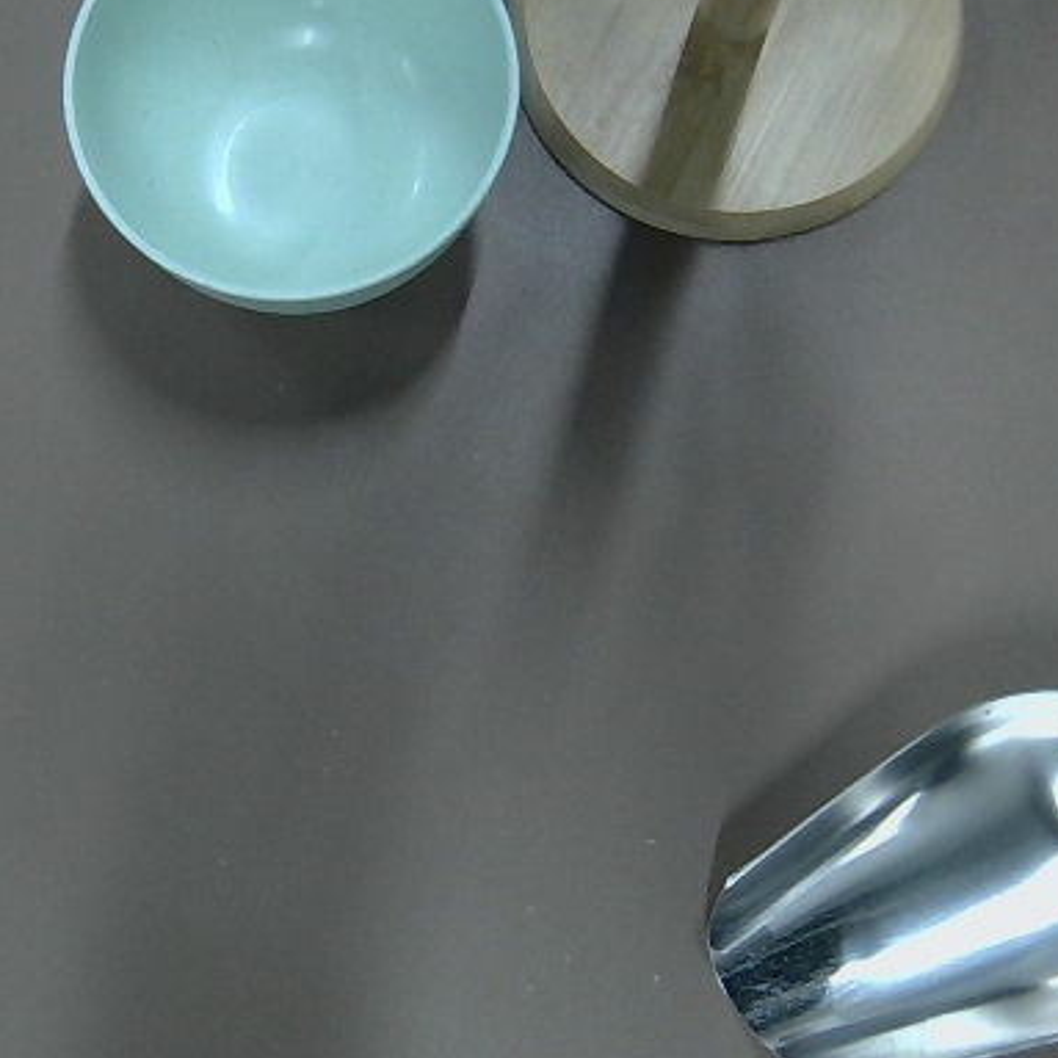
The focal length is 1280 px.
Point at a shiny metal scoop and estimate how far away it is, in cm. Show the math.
Location: (1031, 877)
Edges: (961, 718), (1042, 1042)
Size in pixels = sqrt((1042 - 961)^2 + (1042 - 718)^2) = 334 px
Physical size: about 9.8 cm
Distance = focal length * physical size / size in pixels = 1280 * 9.8 / 334 = 37.6 cm
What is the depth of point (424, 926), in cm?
40.3
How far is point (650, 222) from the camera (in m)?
0.424
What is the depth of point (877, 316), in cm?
42.0
